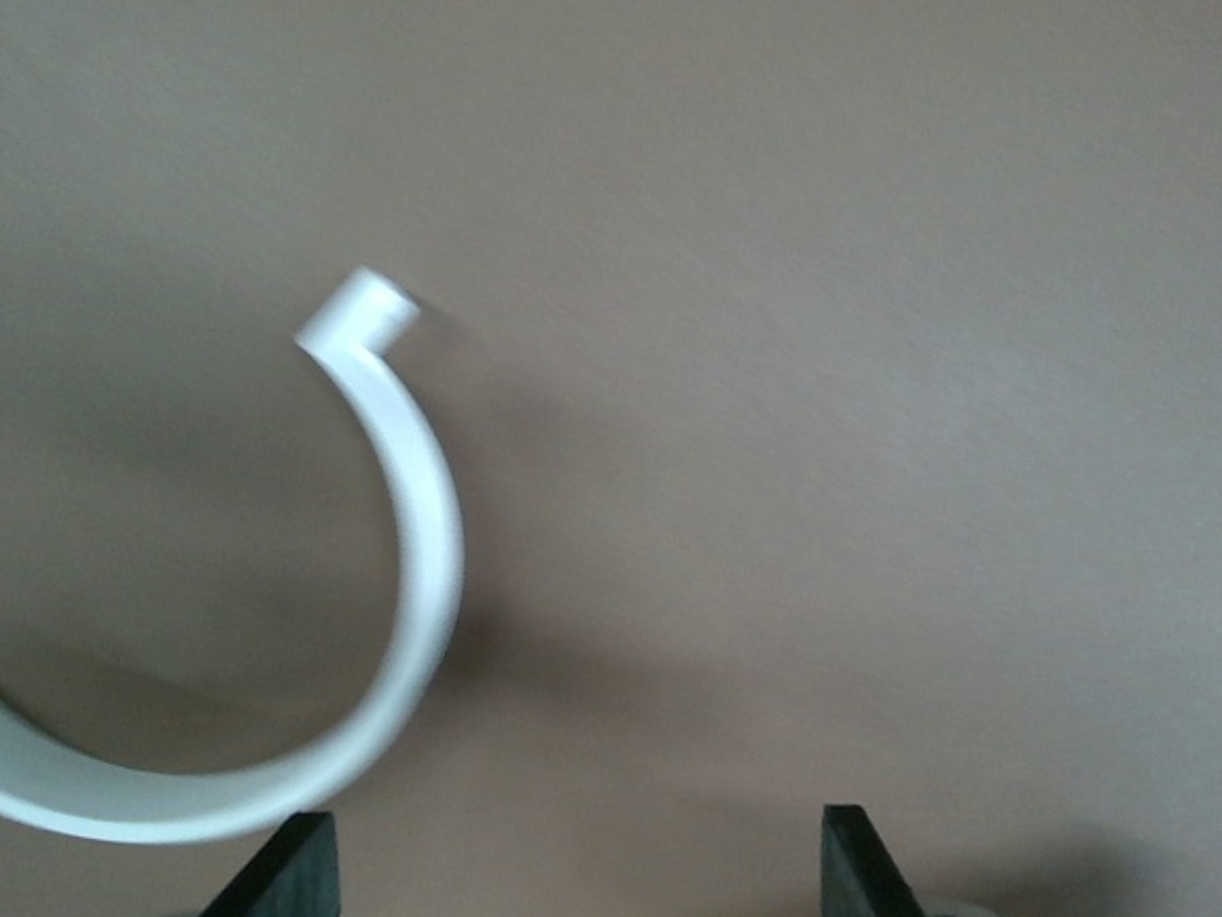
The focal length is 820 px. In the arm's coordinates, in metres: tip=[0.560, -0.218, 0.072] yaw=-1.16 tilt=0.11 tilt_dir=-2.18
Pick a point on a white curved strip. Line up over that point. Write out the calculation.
White curved strip: at (9, 767)
Going straight down, the gripper lands at: (584, 676)
Gap right in the image ≈ -0.159 m
Gap up in the image ≈ -0.015 m
Image right, in the arm's axes = (cos(yaw), sin(yaw)) = (cos(-1.16), sin(-1.16)) = (0.399, -0.917)
Image up, in the arm's axes = (-sin(yaw), cos(yaw)) = (0.917, 0.399)
Move = gap right × image right + gap up × image up = -0.159 × (0.399, -0.917) + (-0.015) × (0.917, 0.399) = (-0.077, 0.140) m
Target = tip + move = (0.560, -0.218) + (-0.077, 0.140) = (0.483, -0.078) m
Length of the move = √((-0.077)² + 0.140²) = 0.160 m
Lined up before moving (within 0.02 m)? 0.160 ≥ 0.02, so no
